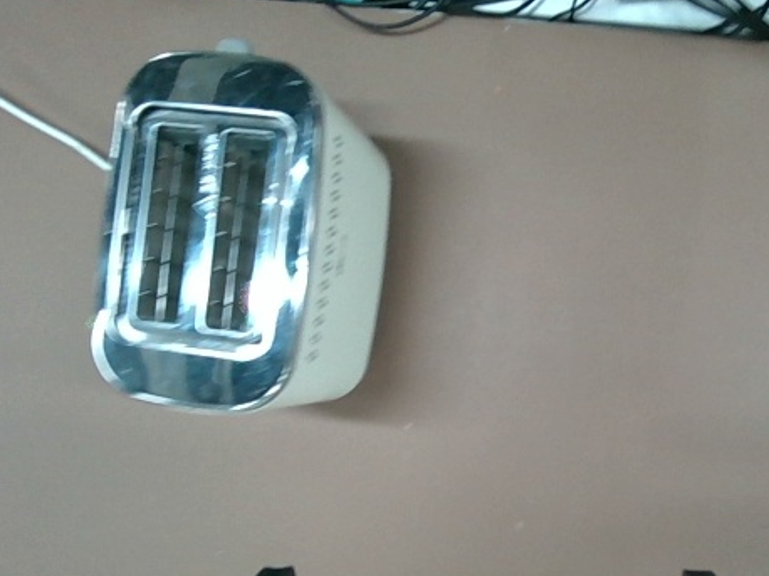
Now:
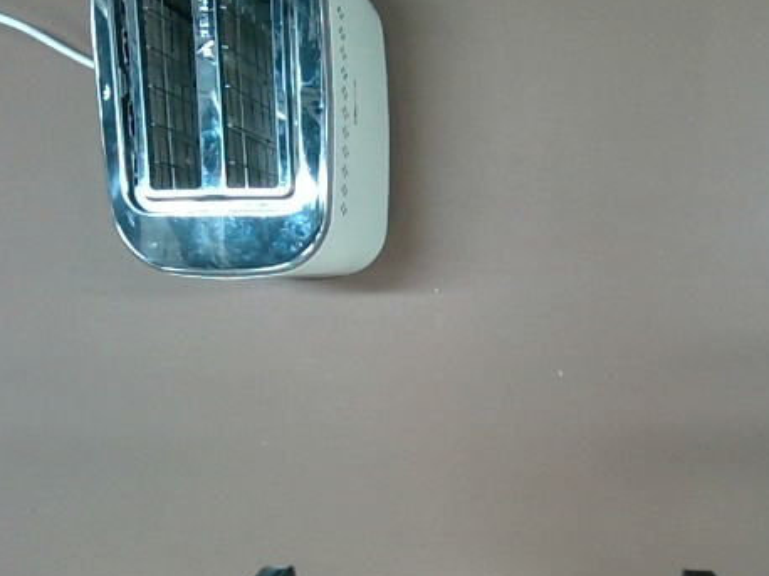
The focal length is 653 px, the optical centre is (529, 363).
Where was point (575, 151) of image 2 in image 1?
[558, 310]
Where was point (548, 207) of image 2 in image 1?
[526, 359]
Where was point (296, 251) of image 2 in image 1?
[257, 393]
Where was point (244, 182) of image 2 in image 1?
[224, 320]
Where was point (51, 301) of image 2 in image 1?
[47, 387]
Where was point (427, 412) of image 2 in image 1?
[383, 544]
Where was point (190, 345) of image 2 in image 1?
[167, 446]
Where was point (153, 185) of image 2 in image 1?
[139, 314]
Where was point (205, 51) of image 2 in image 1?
[201, 205]
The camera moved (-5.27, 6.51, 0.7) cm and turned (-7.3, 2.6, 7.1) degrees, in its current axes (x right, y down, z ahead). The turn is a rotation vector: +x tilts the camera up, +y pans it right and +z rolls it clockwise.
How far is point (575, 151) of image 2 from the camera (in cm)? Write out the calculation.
In image 1: (558, 310)
Lens distortion: small
Without the rotation = (558, 310) rotated by (7.3, -2.6, -7.1) degrees = (517, 224)
Disparity in y = 224 - 151 = 73 px
Pixels from centre = 224 - 363 = -139 px
Depth = (focal length * move down - pixels from centre * move ahead) / disparity = (653 * 6.51 - (-139) * 0.7) / 73 = (4251.03 - (-97.3)) / 73 = 4348.33 / 73 = 59.6 cm
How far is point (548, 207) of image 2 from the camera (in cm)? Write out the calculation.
In image 1: (526, 359)
Lens distortion: small
Without the rotation = (526, 359) rotated by (7.3, -2.6, -7.1) degrees = (491, 278)
Disparity in y = 278 - 207 = 71 px
Pixels from centre = 278 - 363 = -85 px
Depth = (focal length * move down - pixels from centre * move ahead) / disparity = (653 * 6.51 - (-85) * 0.7) / 71 = (4251.03 - (-59.5)) / 71 = 4310.53 / 71 = 60.7 cm
